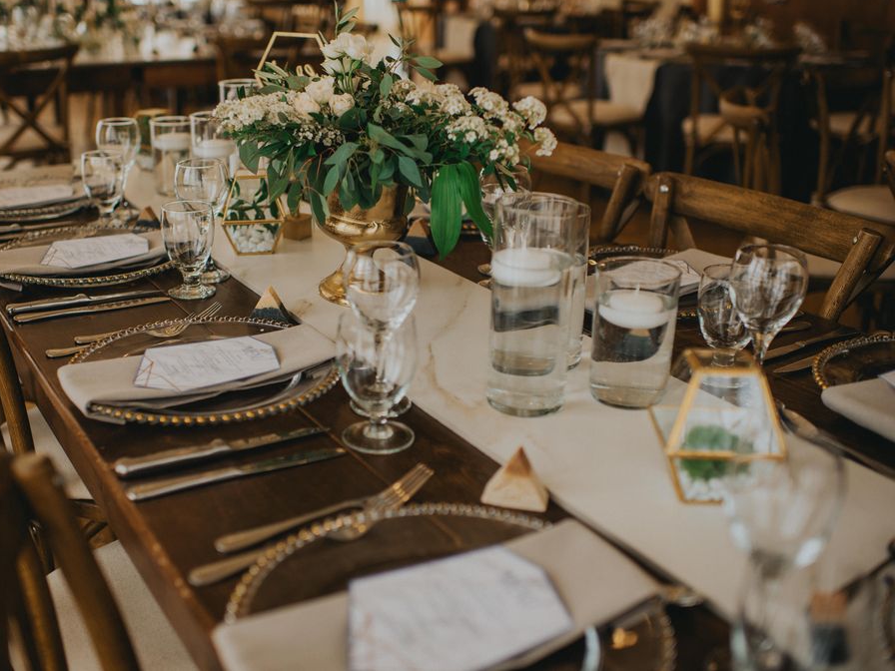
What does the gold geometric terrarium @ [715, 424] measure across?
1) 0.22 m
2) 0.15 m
2
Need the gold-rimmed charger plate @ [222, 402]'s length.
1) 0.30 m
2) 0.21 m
1
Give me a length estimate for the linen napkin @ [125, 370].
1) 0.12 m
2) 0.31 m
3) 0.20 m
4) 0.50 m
2
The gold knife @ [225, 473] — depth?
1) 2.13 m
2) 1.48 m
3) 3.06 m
2
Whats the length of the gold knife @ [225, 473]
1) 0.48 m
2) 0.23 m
2
